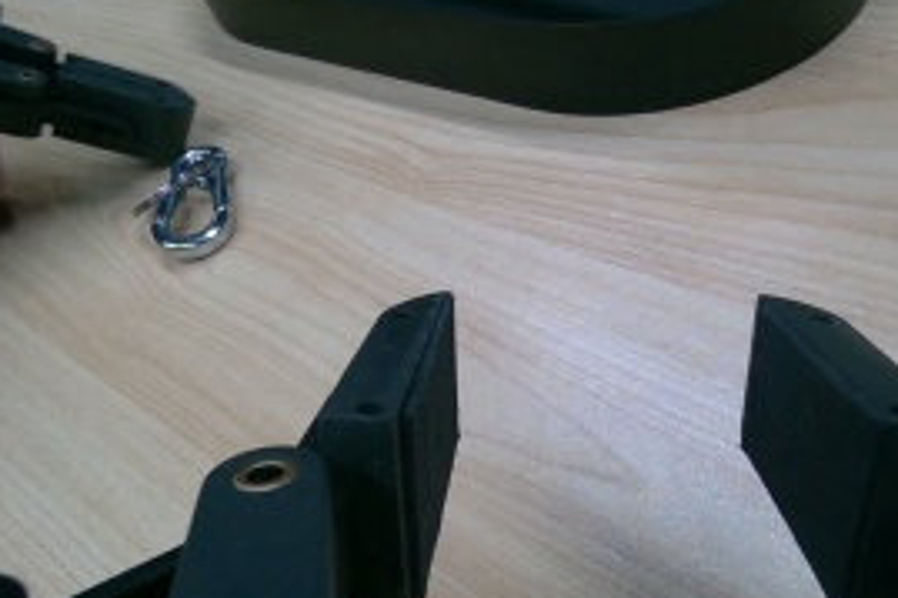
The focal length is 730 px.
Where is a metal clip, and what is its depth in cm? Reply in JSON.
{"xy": [201, 168], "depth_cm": 24.0}
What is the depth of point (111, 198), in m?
0.251
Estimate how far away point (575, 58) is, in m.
0.205
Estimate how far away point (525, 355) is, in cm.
16.9
